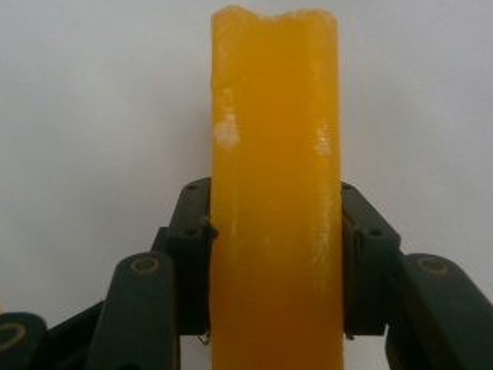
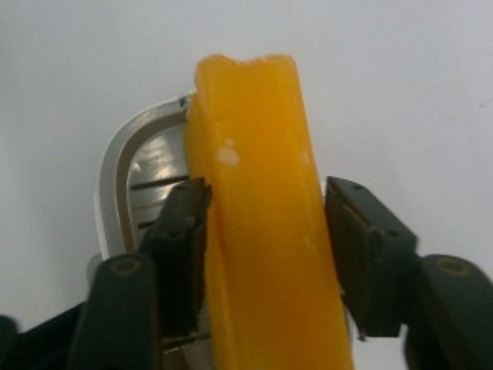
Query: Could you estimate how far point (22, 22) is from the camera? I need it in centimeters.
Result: 19.7 centimeters
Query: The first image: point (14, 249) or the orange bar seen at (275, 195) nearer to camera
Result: the orange bar seen at (275, 195)
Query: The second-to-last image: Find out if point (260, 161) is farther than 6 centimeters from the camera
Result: yep
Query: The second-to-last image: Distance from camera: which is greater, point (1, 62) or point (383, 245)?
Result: point (1, 62)
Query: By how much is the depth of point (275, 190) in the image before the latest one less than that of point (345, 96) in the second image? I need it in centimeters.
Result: 12.3 centimeters
